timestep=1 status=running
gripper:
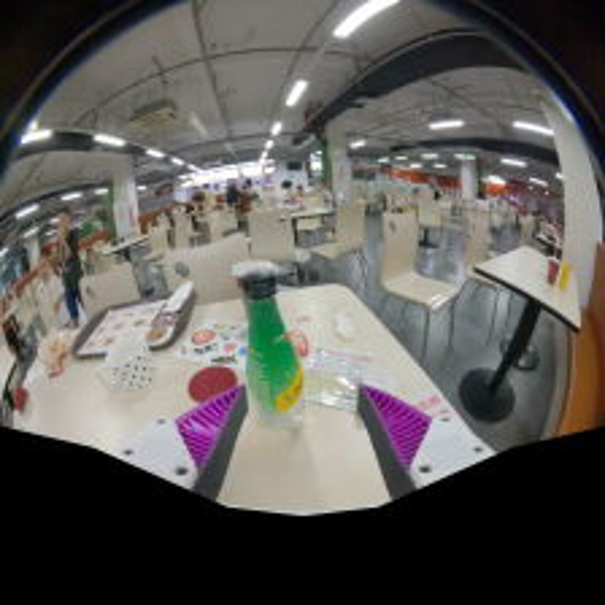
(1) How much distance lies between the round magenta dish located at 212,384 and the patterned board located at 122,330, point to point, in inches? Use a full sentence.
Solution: The vector from the round magenta dish located at 212,384 to the patterned board located at 122,330 has a length of 14.2 inches.
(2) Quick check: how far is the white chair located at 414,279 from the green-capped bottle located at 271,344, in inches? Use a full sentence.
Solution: The actual distance between the white chair located at 414,279 and the green-capped bottle located at 271,344 is close to 59.0 inches.
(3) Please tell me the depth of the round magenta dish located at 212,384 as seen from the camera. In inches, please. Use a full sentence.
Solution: The camera is separated from the round magenta dish located at 212,384 by 14.8 inches.
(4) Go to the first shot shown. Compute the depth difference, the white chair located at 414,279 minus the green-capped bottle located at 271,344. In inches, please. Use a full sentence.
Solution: The white chair located at 414,279 is more remote from the camera than the green-capped bottle located at 271,344 by 50.0 inches.
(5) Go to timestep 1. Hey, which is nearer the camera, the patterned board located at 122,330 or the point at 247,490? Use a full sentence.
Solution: Of the patterned board located at 122,330 and the point at 247,490, the lower depth value goes to the point at 247,490.
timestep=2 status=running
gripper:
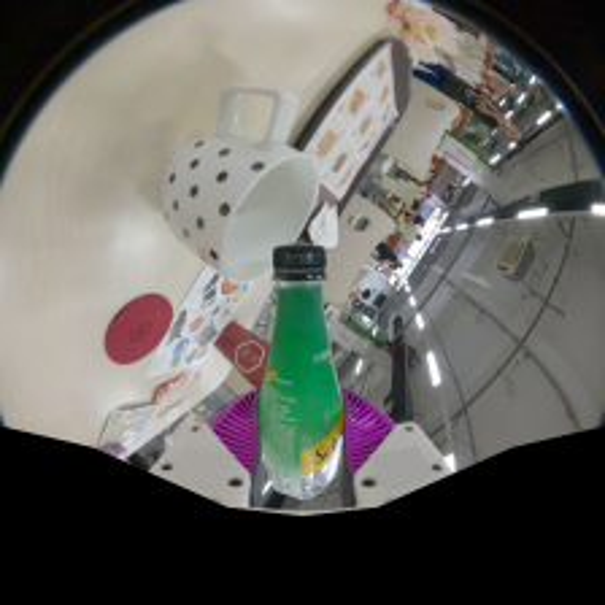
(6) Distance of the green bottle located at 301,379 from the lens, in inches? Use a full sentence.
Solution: The z-distance from the camera to the green bottle located at 301,379 is 3.9 inches.
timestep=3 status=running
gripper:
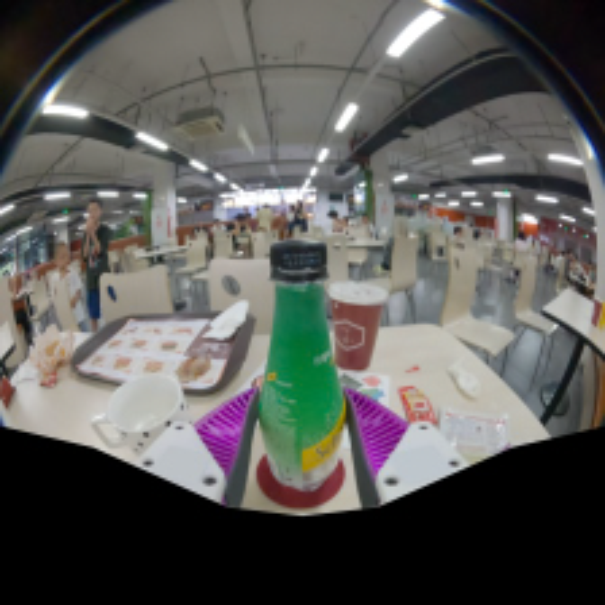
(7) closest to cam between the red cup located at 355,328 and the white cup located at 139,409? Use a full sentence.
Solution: In this photo, of the red cup located at 355,328 and the white cup located at 139,409, the one closer to the camera is the white cup.
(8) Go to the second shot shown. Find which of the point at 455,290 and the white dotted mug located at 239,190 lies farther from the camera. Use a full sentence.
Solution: Of the point at 455,290 and the white dotted mug located at 239,190, the one farther from the camera is the point at 455,290.
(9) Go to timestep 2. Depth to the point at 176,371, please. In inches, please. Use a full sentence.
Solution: The photo places the point at 176,371 at a depth of 13.6 inches.
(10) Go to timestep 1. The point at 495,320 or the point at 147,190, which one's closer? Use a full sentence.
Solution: Comparing how far the point at 147,190 and the point at 495,320 are from the camera, the nearer is the point at 495,320.
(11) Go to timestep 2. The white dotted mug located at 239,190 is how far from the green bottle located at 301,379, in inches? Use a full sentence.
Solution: The distance of the green bottle located at 301,379 from the white dotted mug located at 239,190 is about 4.0 inches.
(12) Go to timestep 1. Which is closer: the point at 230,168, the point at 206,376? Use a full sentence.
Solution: Looking at the point at 230,168 and the point at 206,376, the camera sits closer to the point at 206,376.
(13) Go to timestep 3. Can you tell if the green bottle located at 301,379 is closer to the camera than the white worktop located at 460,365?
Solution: Yes
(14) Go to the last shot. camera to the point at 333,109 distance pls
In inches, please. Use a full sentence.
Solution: The point at 333,109 sits 130.6 inches from the camera.
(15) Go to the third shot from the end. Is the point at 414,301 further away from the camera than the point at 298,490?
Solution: Yes
